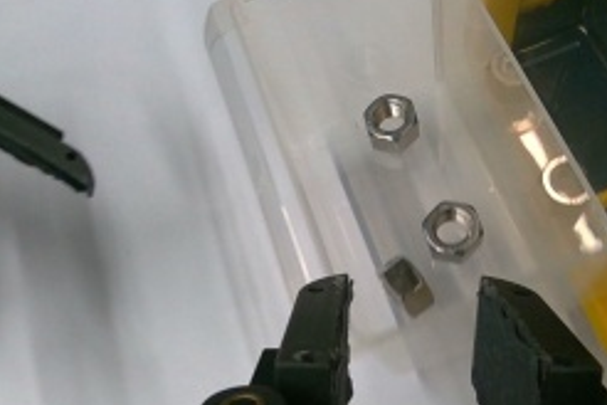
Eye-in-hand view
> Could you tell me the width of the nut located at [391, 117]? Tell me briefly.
About 22mm across.
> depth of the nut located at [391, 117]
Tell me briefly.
About 230mm.
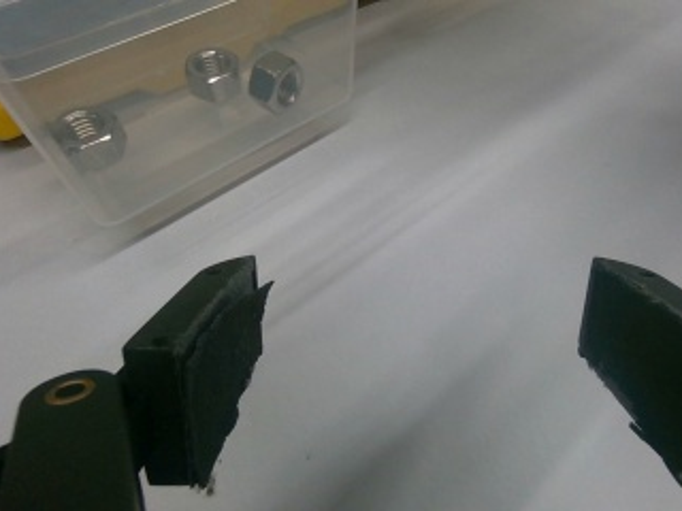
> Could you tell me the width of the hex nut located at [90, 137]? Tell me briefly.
About 20mm across.
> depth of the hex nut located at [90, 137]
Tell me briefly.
About 140mm.
